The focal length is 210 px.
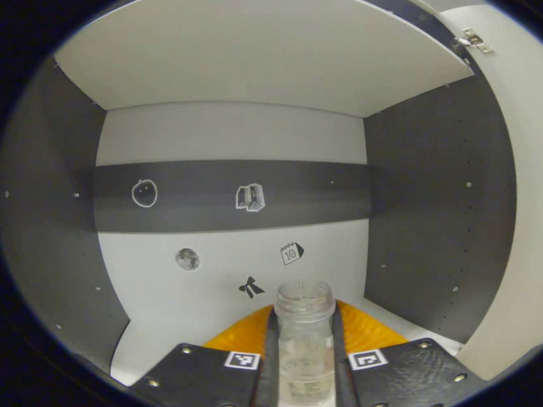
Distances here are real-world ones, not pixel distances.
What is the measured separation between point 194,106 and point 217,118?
0.049m

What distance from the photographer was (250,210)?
317 mm

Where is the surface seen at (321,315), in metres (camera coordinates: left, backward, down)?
(-0.026, -0.102, 0.075)

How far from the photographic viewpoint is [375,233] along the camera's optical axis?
35.7 cm

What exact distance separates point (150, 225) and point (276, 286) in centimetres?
23.4

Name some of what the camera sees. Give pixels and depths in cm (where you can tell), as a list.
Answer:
- clear bottle (305, 344)
- cabinet (237, 59): 18.8 cm

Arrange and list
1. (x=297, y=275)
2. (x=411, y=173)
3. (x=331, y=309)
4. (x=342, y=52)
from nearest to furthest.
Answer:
(x=331, y=309), (x=342, y=52), (x=411, y=173), (x=297, y=275)

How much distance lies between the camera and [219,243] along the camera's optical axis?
0.308m

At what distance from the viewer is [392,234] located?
1.030ft

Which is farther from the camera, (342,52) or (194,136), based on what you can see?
(194,136)

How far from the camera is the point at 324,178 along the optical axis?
0.342 m

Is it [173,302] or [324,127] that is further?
[324,127]

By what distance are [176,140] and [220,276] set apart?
0.829ft

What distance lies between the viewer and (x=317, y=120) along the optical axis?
34.2cm

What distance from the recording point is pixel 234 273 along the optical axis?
314mm

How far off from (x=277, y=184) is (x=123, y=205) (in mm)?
259

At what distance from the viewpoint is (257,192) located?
31.8 centimetres

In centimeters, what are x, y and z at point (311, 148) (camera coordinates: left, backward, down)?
(-6.7, -34.0, -10.9)
